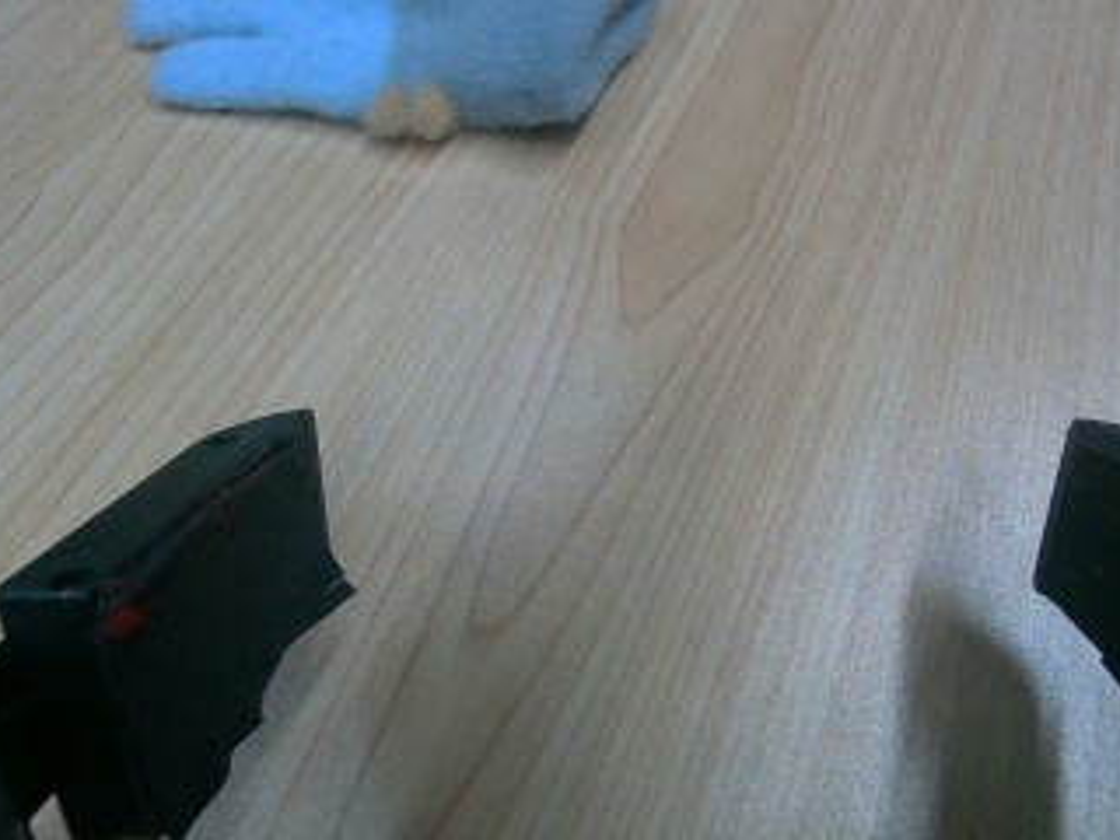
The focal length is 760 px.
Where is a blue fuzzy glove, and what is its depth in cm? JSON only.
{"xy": [418, 68], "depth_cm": 15.6}
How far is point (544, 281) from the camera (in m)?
0.14
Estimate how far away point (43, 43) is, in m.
0.19
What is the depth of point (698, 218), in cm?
14.6
